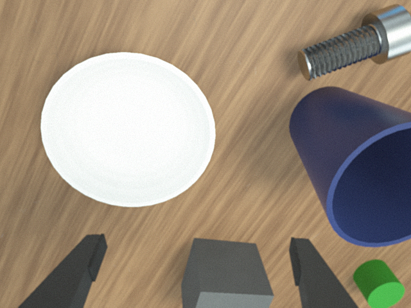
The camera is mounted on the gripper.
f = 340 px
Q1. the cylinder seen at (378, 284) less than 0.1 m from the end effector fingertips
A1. Nope.

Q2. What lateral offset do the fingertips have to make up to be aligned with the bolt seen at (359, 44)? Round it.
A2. Maybe 0.09 m to the right.

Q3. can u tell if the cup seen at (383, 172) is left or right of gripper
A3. Easy: right.

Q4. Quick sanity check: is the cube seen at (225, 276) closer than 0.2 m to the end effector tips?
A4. Yep.

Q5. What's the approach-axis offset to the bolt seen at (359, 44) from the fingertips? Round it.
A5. It's 0.12 m.

